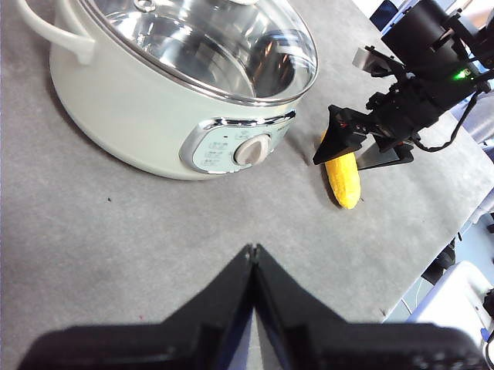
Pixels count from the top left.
Prompt: What is the remaining forward travel for the fingers to reach the lid? No need to be exact.
Response: Approx. 36 cm

Prompt: Must the jaws be moved left so they line up with the pot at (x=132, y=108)?
Response: Yes

Prompt: Does the corn lie closer than 30 cm to the tips of the claw?
Response: No

Prompt: How much more must the gripper move forward for its fingers to be level with the pot? No need to be exact.
Response: Approx. 17 cm

Prompt: Can you see if the lid is left of the fingertips?
Response: Yes

Prompt: Along the gripper frame's vertical axis, how far is the pot from where the gripper points? No need to be exact.
Response: 3 cm up

